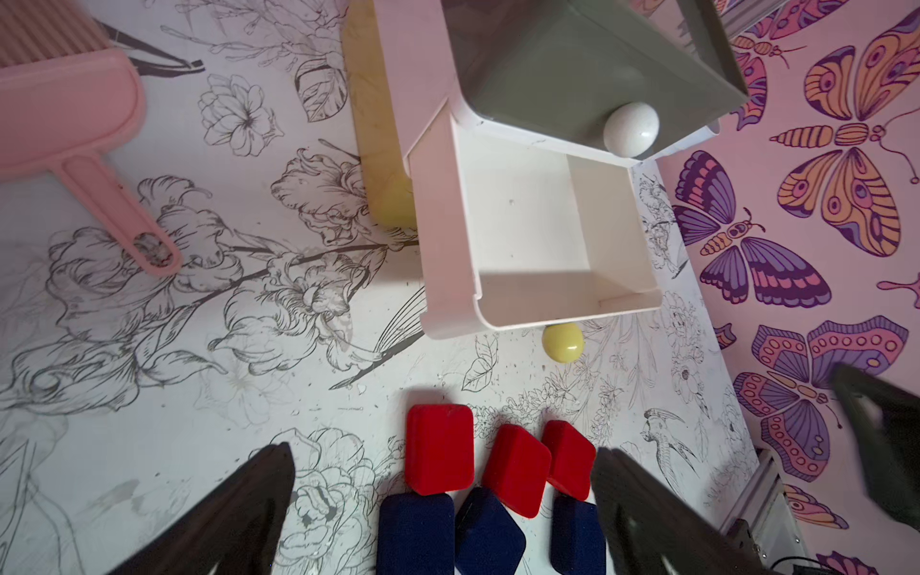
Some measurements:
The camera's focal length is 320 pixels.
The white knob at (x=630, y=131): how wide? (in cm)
around 2.9 cm
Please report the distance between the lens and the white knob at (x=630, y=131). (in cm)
around 18.7 cm
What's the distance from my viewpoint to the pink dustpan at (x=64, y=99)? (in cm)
around 19.2 cm
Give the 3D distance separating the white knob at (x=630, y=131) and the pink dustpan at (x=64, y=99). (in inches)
around 13.2 in
